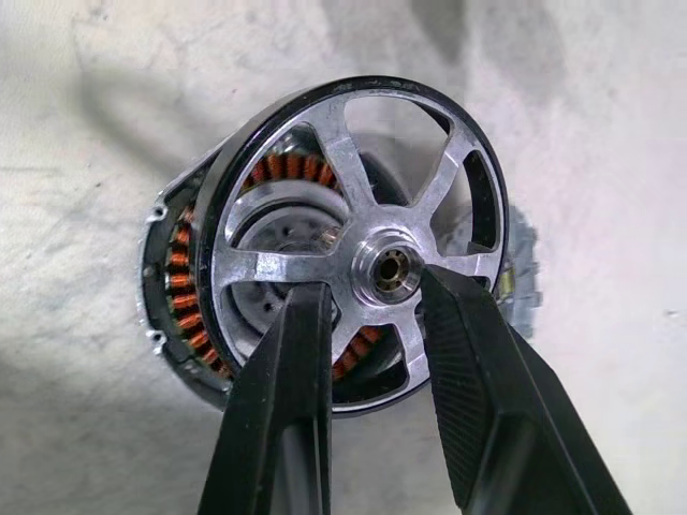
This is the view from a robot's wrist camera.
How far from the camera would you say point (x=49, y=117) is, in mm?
About 113 millimetres.
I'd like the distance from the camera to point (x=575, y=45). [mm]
It's 216 millimetres away.
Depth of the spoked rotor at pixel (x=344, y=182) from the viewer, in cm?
I'd say 10.1 centimetres.
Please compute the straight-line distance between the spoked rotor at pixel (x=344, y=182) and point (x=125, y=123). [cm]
6.9 centimetres
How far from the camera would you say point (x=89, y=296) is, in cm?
It's 11.6 centimetres away.
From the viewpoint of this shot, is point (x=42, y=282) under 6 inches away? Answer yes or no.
Yes
